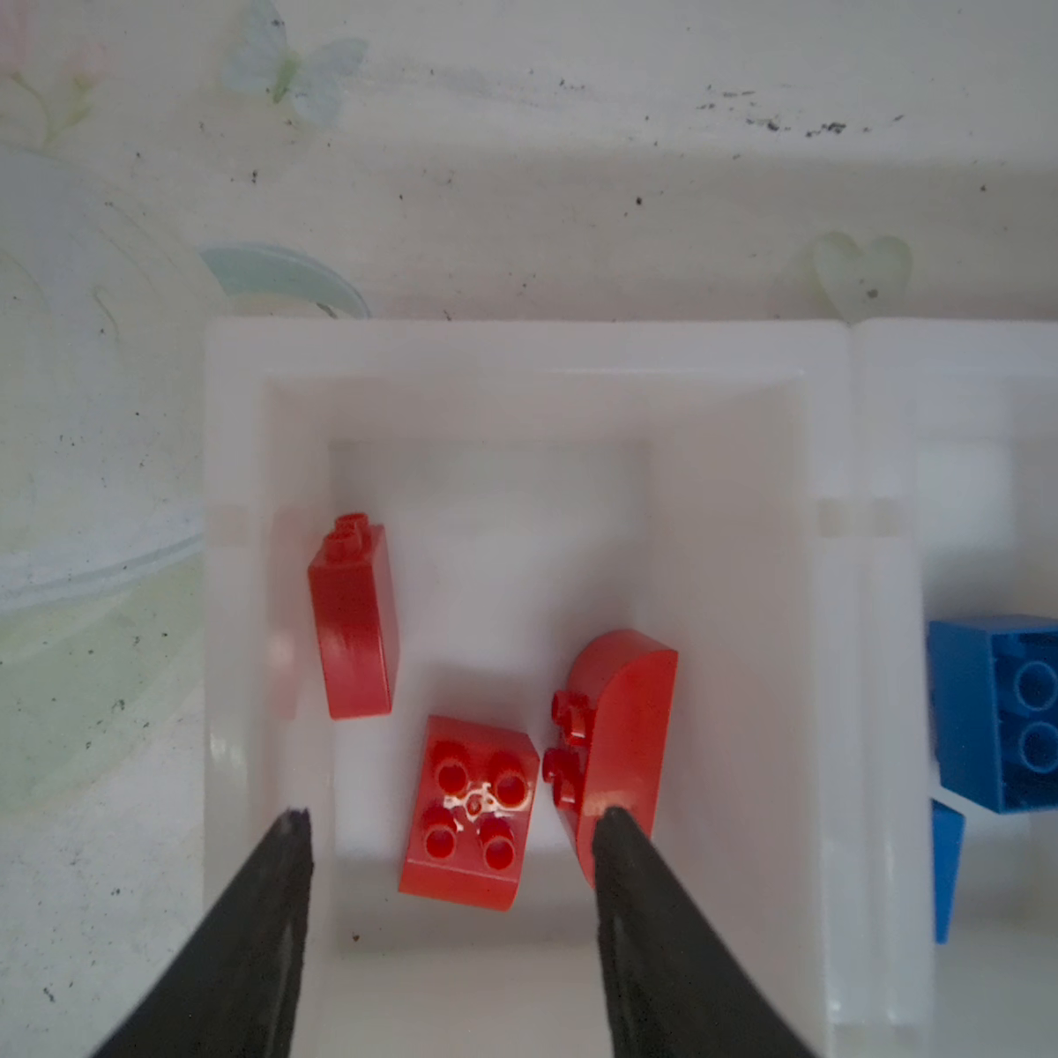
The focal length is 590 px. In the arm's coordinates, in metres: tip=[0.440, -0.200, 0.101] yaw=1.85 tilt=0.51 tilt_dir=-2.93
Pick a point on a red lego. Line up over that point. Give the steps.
Red lego: pixel (468, 831)
Going straight down, the gripper lands at: (450, 700)
Gap right in the picture ≈ 0.005 m
Gap up in the picture ≈ -0.030 m
Picture right, in the arm's axes = (cos(yaw), sin(yaw)) = (cos(1.85), sin(1.85)) = (-0.276, 0.961)
Picture up, in the arm's axes = (-sin(yaw), cos(yaw)) = (-0.961, -0.276)
Move = gap right · picture right + gap up · picture up = 0.005 · (-0.276, 0.961) + (-0.030) · (-0.961, -0.276) = (0.027, 0.013) m
Target = tip + move = (0.440, -0.200) + (0.027, 0.013) = (0.467, -0.187) m
Length of the move = √(0.027² + 0.013²) = 0.030 m
Lined up before moving (within 0.02 m)? 0.030 ≥ 0.02, so no
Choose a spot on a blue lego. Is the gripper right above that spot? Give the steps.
Blue lego: pixel (1009, 666)
Going straight down, the gripper lands at: (450, 700)
Gap right in the picture ≈ 0.157 m
Gap up in the picture ≈ 0.010 m
Picture right, in the arm's axes = (cos(yaw), sin(yaw)) = (cos(1.85), sin(1.85)) = (-0.276, 0.961)
Picture up, in the arm's axes = (-sin(yaw), cos(yaw)) = (-0.961, -0.276)
Move = gap right · picture right + gap up · picture up = 0.157 · (-0.276, 0.961) + 0.010 · (-0.961, -0.276) = (-0.053, 0.148) m
Target = tip + move = (0.440, -0.200) + (-0.053, 0.148) = (0.387, -0.052) m
Length of the move = √((-0.053)² + 0.148²) = 0.157 m
Lined up (within 0.02 m)? 0.157 ≥ 0.02, so no
